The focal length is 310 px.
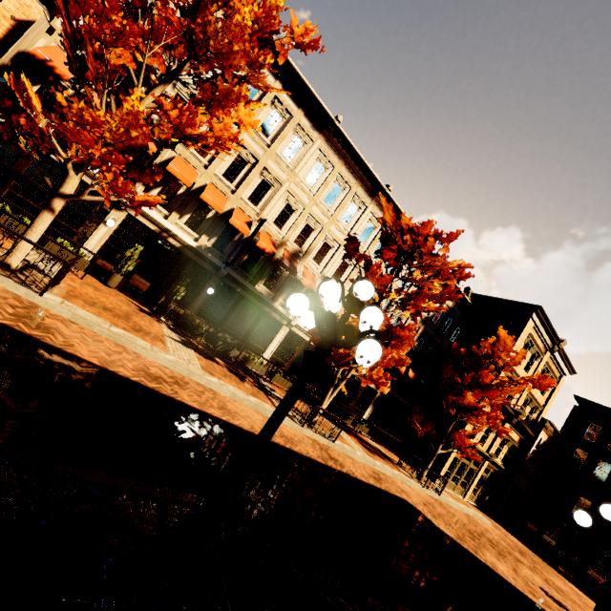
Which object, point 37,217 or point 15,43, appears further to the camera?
point 15,43

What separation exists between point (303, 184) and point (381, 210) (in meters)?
5.70

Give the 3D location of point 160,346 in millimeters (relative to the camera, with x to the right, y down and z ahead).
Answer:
(-4734, 1328, 10000)

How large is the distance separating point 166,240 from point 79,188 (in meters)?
3.68

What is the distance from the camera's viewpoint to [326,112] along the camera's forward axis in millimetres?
15906

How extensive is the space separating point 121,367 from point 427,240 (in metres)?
12.6

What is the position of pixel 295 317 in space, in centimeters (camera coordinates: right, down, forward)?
(-60, 71, 1822)

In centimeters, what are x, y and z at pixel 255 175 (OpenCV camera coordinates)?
(-253, -658, 1542)

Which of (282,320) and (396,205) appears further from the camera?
(396,205)

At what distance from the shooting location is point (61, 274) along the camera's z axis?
318 inches

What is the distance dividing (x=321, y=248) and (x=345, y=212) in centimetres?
268

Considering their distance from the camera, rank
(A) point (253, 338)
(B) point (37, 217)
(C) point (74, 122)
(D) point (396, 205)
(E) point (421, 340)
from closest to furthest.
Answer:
(C) point (74, 122), (B) point (37, 217), (A) point (253, 338), (D) point (396, 205), (E) point (421, 340)

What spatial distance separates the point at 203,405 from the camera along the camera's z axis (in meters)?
8.09

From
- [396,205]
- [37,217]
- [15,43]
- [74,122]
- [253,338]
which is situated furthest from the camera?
[396,205]

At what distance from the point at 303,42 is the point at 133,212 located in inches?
380

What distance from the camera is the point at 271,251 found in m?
15.7

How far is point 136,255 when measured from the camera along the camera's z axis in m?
13.1

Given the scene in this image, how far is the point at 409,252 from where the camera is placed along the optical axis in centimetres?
1452

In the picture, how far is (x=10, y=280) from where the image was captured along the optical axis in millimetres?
7102

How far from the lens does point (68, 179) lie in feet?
25.4

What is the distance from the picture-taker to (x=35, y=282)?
315 inches

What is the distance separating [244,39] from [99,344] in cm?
828
